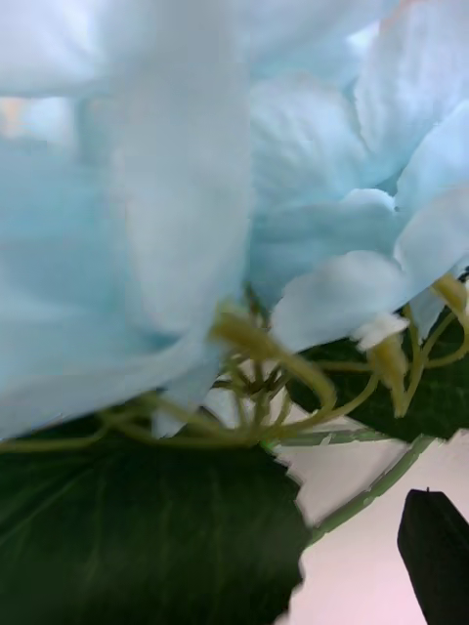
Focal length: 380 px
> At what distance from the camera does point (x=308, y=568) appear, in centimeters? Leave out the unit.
21
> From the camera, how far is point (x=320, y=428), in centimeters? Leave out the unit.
16
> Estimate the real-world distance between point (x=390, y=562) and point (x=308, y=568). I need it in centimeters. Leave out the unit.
5
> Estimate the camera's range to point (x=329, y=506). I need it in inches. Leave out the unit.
8
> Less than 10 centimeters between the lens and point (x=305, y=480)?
No
